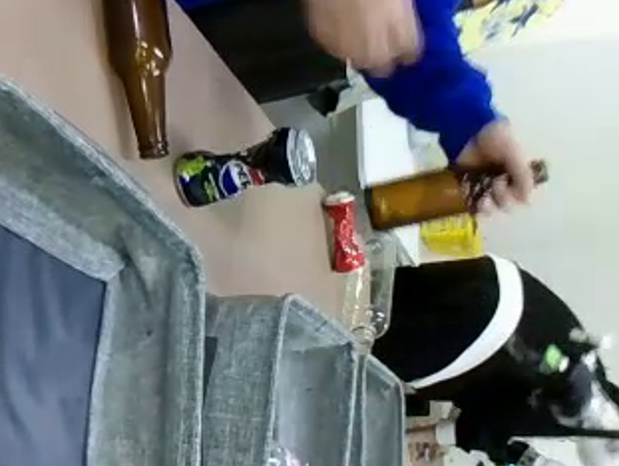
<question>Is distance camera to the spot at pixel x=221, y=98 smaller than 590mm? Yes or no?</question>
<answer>no</answer>
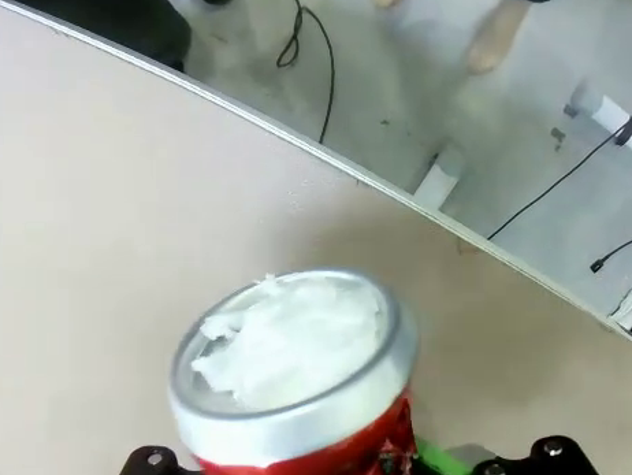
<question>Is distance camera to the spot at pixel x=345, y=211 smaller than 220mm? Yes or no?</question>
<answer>yes</answer>
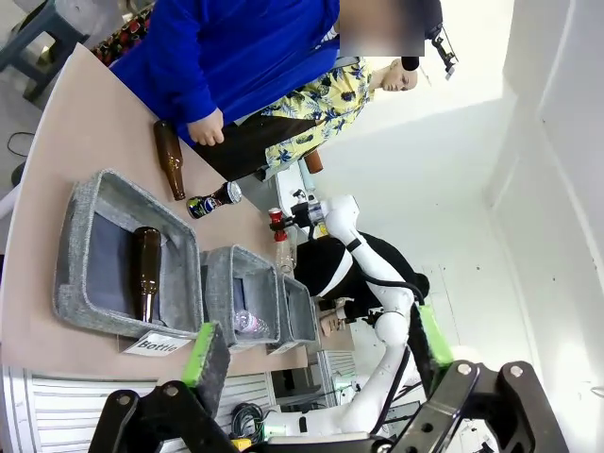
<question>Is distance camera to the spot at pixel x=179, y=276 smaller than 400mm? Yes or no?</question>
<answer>no</answer>
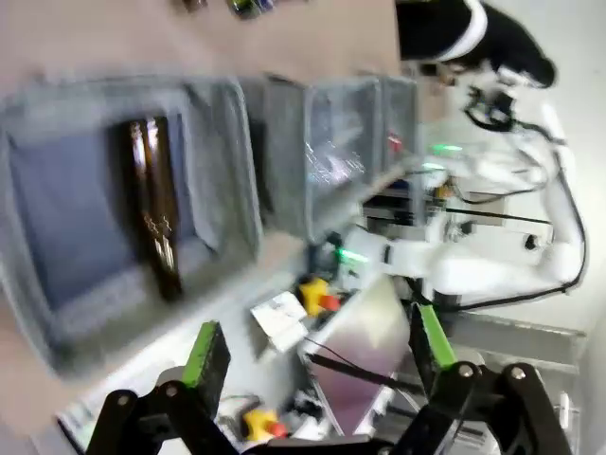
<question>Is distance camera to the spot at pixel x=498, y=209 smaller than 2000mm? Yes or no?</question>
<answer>no</answer>
